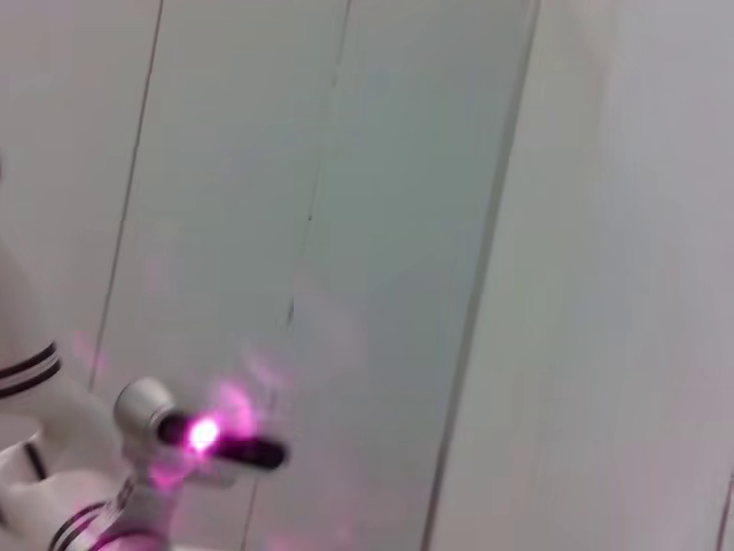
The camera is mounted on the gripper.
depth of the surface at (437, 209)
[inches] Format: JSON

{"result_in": 55.7}

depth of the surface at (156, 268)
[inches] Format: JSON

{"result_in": 55.1}

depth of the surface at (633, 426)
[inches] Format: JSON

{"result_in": 31.6}

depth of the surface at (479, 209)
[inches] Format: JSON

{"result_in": 55.9}

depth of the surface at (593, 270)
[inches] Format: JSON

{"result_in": 37.4}

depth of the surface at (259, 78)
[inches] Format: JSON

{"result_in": 54.2}

